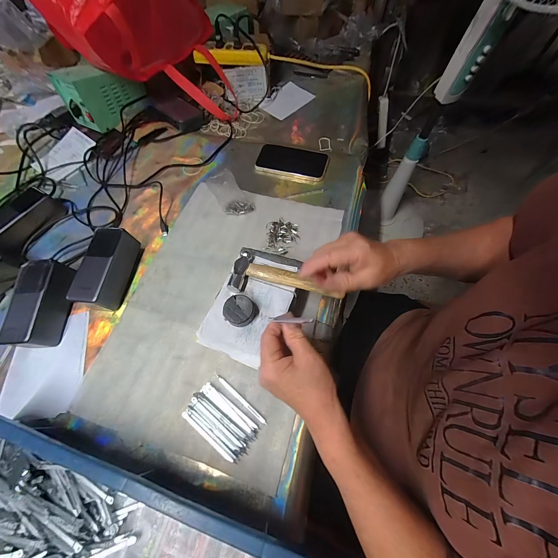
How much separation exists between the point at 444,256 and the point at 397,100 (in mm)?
1203

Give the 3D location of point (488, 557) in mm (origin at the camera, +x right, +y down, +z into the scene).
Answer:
(136, 181, 162)

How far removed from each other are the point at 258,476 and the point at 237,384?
0.360ft

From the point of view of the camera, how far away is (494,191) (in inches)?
40.98

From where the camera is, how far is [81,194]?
0.51 metres

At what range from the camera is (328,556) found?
0.47 m

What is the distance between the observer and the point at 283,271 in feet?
1.12

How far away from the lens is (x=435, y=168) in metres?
1.21

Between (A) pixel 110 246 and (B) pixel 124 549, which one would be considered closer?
(B) pixel 124 549

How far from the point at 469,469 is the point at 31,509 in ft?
1.42

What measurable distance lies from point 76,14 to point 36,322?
503 millimetres

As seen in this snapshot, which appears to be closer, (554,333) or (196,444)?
(554,333)

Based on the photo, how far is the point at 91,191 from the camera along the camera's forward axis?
0.51m

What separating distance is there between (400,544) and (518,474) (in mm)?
114

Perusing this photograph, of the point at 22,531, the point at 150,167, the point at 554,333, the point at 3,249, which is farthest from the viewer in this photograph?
the point at 150,167

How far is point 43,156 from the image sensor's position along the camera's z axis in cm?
54.6

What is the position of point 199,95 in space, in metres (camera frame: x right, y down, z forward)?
(-0.178, -0.413, 0.559)

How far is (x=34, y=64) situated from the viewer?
0.66 m

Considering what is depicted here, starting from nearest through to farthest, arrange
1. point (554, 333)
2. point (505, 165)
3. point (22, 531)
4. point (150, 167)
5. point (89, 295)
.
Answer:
point (554, 333) < point (22, 531) < point (89, 295) < point (150, 167) < point (505, 165)

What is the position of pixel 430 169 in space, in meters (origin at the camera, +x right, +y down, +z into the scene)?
(0.709, -0.510, 1.160)

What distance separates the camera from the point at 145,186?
51.8 cm

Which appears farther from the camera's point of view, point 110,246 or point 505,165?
point 505,165

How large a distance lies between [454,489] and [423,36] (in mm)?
1389
